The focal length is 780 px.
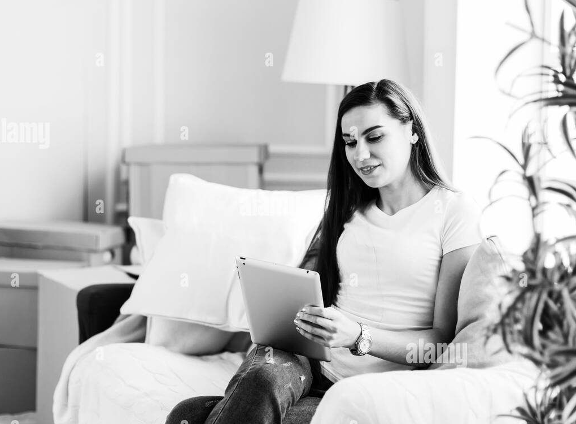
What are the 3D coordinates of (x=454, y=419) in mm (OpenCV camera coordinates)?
(266, 331, 1237)

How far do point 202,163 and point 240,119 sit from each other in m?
0.39

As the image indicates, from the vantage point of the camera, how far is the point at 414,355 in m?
1.53

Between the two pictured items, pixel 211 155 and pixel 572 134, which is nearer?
pixel 572 134

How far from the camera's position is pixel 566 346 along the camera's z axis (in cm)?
95

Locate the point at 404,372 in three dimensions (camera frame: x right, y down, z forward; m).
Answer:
(0.20, 0.27, 1.30)

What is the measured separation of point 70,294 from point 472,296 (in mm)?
1287

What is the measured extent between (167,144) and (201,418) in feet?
5.77

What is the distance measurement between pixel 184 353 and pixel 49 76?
5.29ft

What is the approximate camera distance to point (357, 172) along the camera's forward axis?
5.43 ft

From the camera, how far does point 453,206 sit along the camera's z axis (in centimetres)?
161

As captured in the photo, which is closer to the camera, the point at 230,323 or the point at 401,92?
the point at 401,92

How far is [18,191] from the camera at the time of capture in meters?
3.17

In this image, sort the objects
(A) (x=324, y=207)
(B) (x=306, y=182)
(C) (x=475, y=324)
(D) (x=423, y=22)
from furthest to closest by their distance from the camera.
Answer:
1. (B) (x=306, y=182)
2. (D) (x=423, y=22)
3. (A) (x=324, y=207)
4. (C) (x=475, y=324)

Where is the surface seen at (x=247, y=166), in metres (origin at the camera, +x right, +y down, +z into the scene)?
(-0.16, -0.17, 2.95)

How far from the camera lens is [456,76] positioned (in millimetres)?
2364

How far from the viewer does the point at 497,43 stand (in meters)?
2.35

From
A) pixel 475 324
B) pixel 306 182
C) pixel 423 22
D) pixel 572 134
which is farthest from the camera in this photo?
pixel 306 182

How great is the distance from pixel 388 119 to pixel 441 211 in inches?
8.8

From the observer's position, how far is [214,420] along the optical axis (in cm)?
139

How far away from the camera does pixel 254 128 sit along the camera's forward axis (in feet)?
10.6

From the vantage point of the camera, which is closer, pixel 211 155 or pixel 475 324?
pixel 475 324

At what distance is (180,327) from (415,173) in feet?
2.50
